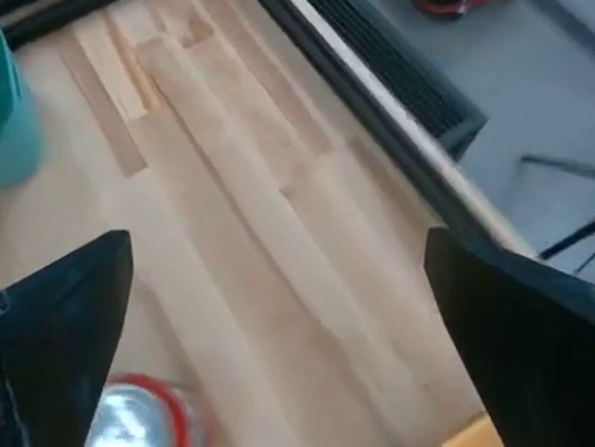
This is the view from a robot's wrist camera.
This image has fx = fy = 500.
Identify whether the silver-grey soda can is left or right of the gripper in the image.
Left.
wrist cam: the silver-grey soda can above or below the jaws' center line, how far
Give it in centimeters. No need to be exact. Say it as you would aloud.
Down: fifteen centimetres.
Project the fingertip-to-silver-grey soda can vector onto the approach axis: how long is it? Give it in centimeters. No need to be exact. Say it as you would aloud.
Nine centimetres.
